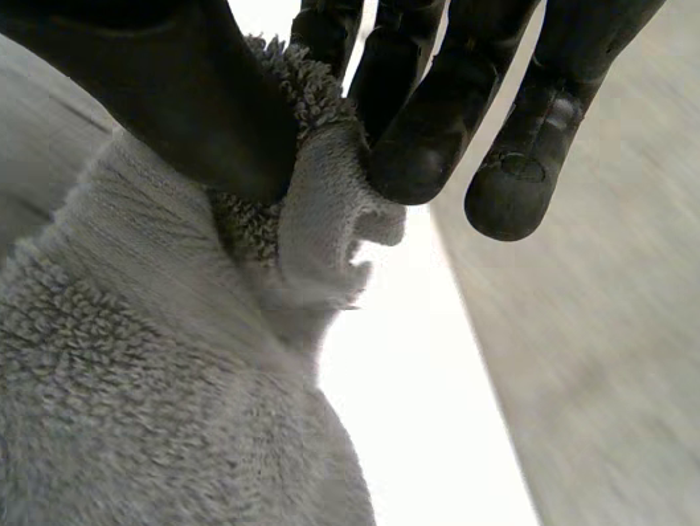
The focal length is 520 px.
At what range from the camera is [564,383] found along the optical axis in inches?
22.91

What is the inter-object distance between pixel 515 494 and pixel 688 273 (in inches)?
11.39

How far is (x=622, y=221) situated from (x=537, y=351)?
0.572 feet

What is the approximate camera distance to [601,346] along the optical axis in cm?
57.1

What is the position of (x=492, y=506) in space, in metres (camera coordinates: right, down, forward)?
(0.131, 0.223, 0.487)

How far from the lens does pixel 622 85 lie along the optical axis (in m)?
0.618

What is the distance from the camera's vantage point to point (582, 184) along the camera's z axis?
2.030ft

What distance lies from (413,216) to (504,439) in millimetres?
271

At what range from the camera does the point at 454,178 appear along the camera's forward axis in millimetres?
710

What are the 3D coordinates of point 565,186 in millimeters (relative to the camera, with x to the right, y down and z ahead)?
(260, -93, 629)

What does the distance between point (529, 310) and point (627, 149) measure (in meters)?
0.218

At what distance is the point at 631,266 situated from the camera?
1.875 feet

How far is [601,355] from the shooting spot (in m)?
0.569

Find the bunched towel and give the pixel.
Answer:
(121, 418)

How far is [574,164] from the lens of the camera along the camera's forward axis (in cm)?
62.9
